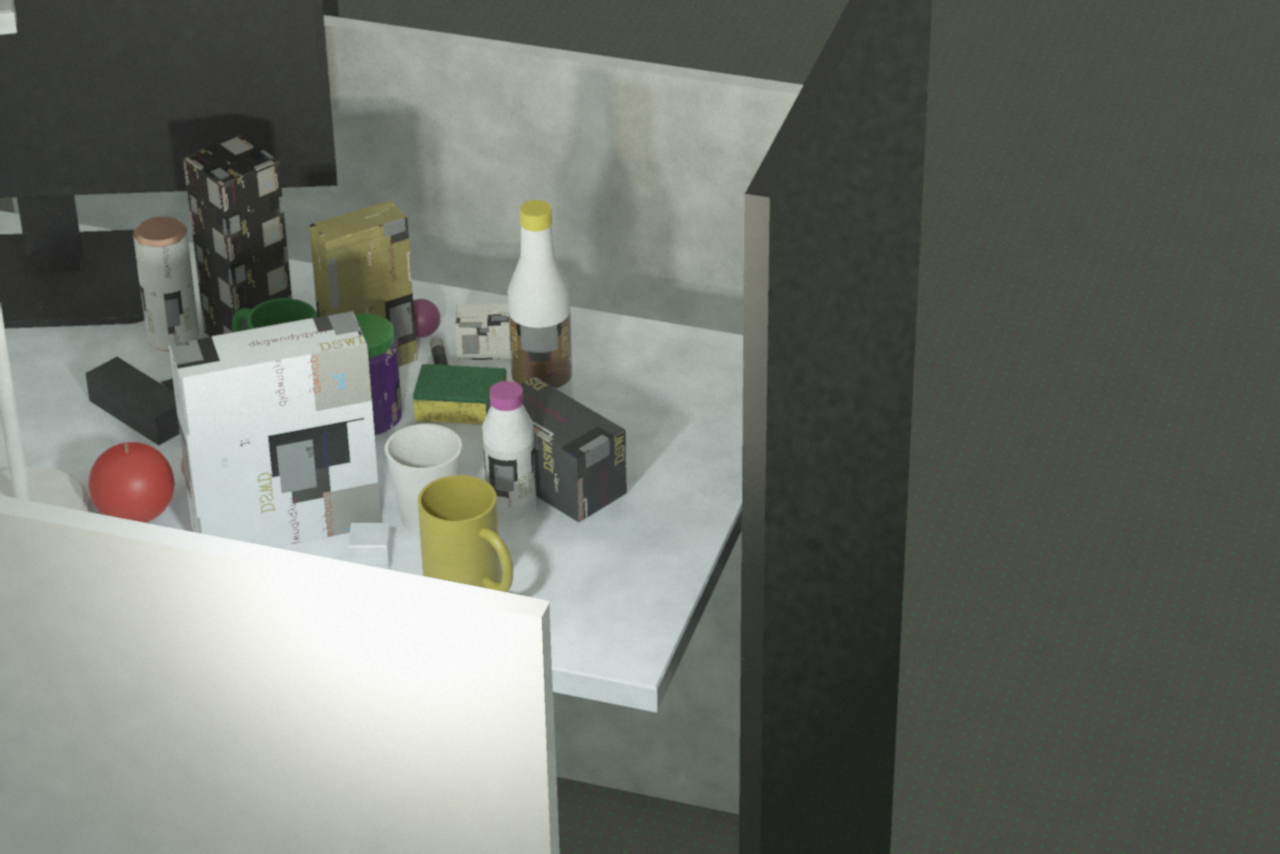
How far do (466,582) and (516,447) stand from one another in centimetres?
14.8

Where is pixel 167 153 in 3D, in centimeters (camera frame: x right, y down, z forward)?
(-48.2, -27.9, 313.2)

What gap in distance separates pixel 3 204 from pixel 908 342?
7.620ft

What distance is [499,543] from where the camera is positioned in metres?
2.73

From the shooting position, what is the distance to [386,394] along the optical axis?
2.97 metres

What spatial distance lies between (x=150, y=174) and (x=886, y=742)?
1.00m

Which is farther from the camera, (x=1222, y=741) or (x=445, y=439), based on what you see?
(x=1222, y=741)

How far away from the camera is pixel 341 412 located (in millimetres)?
2791

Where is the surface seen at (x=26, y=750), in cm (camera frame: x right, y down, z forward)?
(-50.4, 26.6, 251.9)

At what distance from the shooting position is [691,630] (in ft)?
9.13

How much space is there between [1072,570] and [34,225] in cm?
161.1

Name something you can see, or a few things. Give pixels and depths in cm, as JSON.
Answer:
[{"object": "box", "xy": [482, 332], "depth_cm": 307.8}]

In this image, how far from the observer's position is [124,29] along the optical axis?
3045 mm

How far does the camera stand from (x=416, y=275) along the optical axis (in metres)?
3.45

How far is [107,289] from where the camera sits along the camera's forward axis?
3194 mm

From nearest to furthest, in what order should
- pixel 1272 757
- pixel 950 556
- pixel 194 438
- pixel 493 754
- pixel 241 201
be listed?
pixel 493 754 < pixel 194 438 < pixel 241 201 < pixel 1272 757 < pixel 950 556

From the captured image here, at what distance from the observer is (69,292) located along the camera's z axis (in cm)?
319.0

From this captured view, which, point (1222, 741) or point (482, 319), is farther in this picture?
point (1222, 741)
